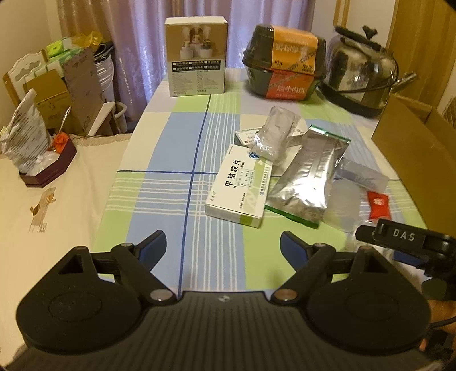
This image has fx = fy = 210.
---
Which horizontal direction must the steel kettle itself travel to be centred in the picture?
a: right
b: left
b

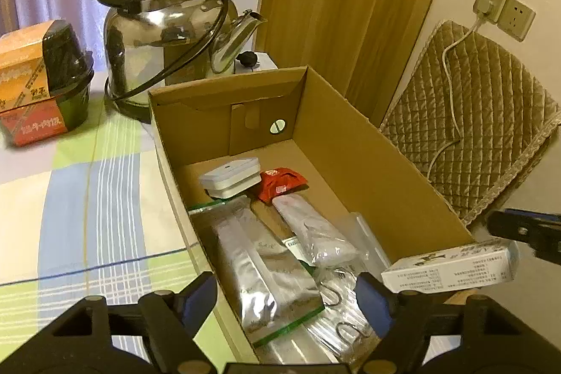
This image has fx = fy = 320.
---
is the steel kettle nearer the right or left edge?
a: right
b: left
b

